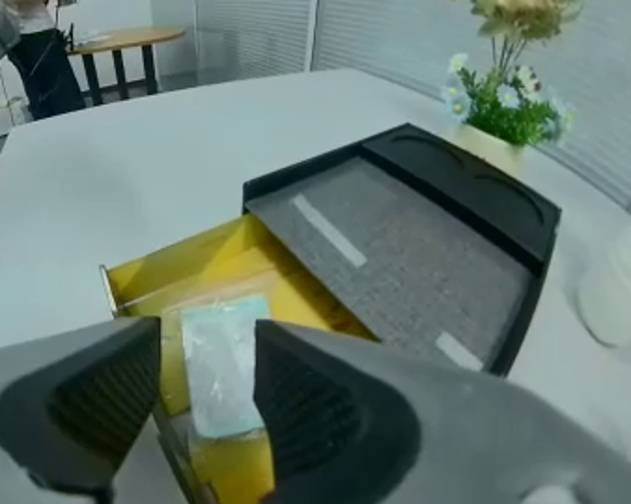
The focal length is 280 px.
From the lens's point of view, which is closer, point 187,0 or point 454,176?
point 454,176

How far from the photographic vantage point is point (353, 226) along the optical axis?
223mm

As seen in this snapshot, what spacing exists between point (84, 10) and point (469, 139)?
10.294 ft

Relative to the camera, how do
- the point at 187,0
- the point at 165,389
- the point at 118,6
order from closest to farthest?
the point at 165,389, the point at 187,0, the point at 118,6

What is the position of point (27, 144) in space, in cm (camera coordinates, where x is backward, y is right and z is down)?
(-27.8, -46.3, -15.7)

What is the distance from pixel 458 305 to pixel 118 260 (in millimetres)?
265

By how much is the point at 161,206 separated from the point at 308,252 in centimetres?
18.0

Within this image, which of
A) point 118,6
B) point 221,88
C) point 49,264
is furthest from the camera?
point 118,6

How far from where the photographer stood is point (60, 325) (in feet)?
0.533

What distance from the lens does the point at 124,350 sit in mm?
79

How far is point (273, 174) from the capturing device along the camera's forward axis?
0.727 ft

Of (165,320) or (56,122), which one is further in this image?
(56,122)

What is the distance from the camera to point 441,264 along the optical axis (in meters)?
0.214

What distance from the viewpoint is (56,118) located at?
0.348 metres

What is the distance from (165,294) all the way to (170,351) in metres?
0.049

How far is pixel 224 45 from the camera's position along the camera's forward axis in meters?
1.300

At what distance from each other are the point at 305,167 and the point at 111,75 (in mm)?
3065

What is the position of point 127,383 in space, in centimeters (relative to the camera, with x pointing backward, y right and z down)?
(-8.3, -6.0, 5.0)

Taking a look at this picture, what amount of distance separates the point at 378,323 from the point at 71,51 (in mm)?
1687

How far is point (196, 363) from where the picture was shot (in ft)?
0.582

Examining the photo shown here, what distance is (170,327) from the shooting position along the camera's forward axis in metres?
0.191

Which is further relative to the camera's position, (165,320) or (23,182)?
(23,182)

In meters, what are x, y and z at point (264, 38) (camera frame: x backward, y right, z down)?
(-1.085, -0.175, -0.993)
